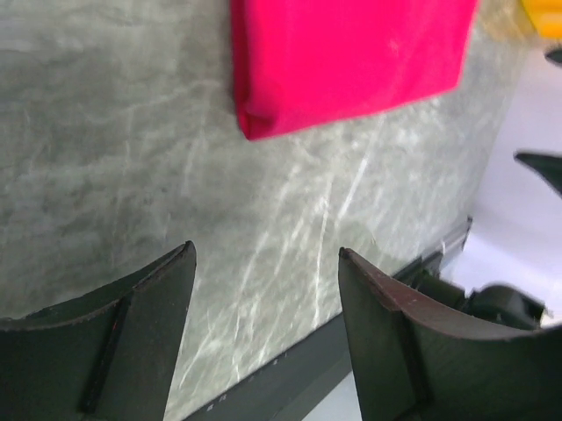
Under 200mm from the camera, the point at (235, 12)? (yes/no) yes
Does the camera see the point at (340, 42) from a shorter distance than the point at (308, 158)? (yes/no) yes
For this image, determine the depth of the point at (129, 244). about 144mm
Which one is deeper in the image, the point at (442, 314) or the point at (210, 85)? the point at (210, 85)
